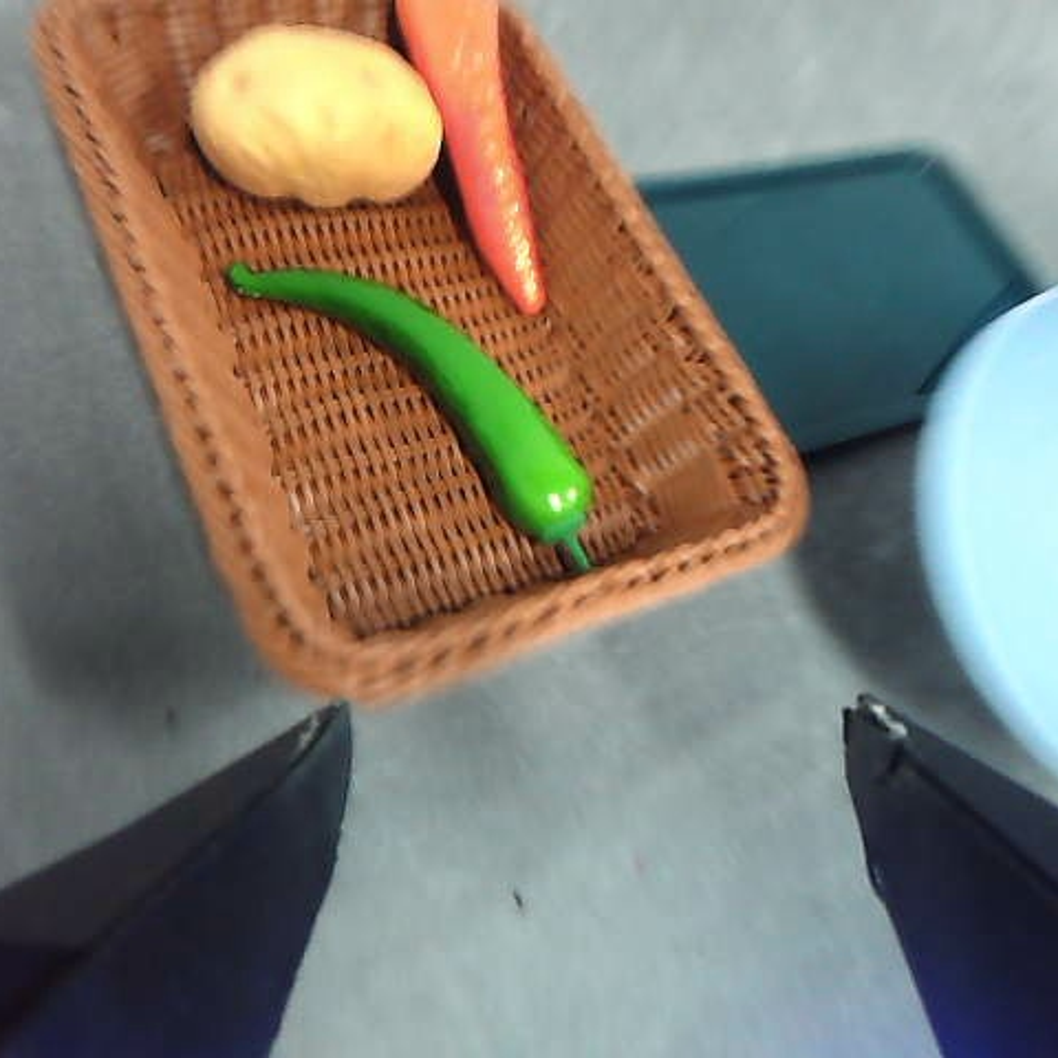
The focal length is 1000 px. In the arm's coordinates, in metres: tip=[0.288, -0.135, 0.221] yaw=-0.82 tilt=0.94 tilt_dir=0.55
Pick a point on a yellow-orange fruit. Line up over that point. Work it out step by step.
Yellow-orange fruit: at (316, 113)
Spot straight below the gripper: (420, 969)
Offset right in the picture ≈ -0.073 m
Offset up in the picture ≈ 0.271 m
Picture right, in the arm's axes = (cos(yaw), sin(yaw)) = (cos(-0.82), sin(-0.82)) = (0.682, -0.731)
Picture up, in the arm's axes = (-sin(yaw), cos(yaw)) = (0.731, 0.682)
Move = offset right * picture right + offset up * picture up = -0.073 * (0.682, -0.731) + 0.271 * (0.731, 0.682) = (0.148, 0.238) m
Goal = tip + move = (0.288, -0.135) + (0.148, 0.238) = (0.436, 0.103) m
Length of the move = sqrt(0.148^2 + 0.238^2) = 0.280 m
Already lined up (within 0.02 m)? 0.280 >= 0.02, so no
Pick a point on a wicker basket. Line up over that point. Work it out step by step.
Wicker basket: at (523, 629)
Spot straight below the gripper: (420, 969)
Offset right in the picture ≈ 0.014 m
Offset up in the picture ≈ 0.084 m
Picture right, in the arm's axes = (cos(yaw), sin(yaw)) = (cos(-0.82), sin(-0.82)) = (0.682, -0.731)
Picture up, in the arm's axes = (-sin(yaw), cos(yaw)) = (0.731, 0.682)
Move = offset right * picture right + offset up * picture up = 0.014 * (0.682, -0.731) + 0.084 * (0.731, 0.682) = (0.071, 0.047) m
Goal = tip + move = (0.288, -0.135) + (0.071, 0.047) = (0.359, -0.088) m
Length of the move = sqrt(0.071^2 + 0.047^2) = 0.085 m
Already lined up (within 0.02 m)? 0.085 >= 0.02, so no
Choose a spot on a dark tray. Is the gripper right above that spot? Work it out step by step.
Dark tray: at (829, 274)
Spot straight below the gripper: (420, 969)
Offset right in the picture ≈ 0.167 m
Offset up in the picture ≈ 0.319 m
Picture right, in the arm's axes = (cos(yaw), sin(yaw)) = (cos(-0.82), sin(-0.82)) = (0.682, -0.731)
Picture up, in the arm's axes = (-sin(yaw), cos(yaw)) = (0.731, 0.682)
Move = offset right * picture right + offset up * picture up = 0.167 * (0.682, -0.731) + 0.319 * (0.731, 0.682) = (0.347, 0.095) m
Goal = tip + move = (0.288, -0.135) + (0.347, 0.095) = (0.635, -0.040) m
Length of the move = sqrt(0.347^2 + 0.095^2) = 0.360 m
Lined up (within 0.02 m)? 0.360 >= 0.02, so no
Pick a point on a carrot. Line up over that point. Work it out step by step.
Carrot: at (479, 144)
Spot straight below the gripper: (420, 969)
Offset right in the picture ≈ -0.014 m (measured parallel to the ground, though from here the point appears right of the landing spot)
Offset up in the picture ≈ 0.290 m
Picture right, in the arm's axes = (cos(yaw), sin(yaw)) = (cos(-0.82), sin(-0.82)) = (0.682, -0.731)
Picture up, in the arm's axes = (-sin(yaw), cos(yaw)) = (0.731, 0.682)
Move = offset right * picture right + offset up * picture up = -0.014 * (0.682, -0.731) + 0.290 * (0.731, 0.682) = (0.202, 0.208) m
Goal = tip + move = (0.288, -0.135) + (0.202, 0.208) = (0.490, 0.073) m
Length of the move = sqrt(0.202^2 + 0.208^2) = 0.290 m
Already lined up (within 0.02 m)? 0.290 >= 0.02, so no
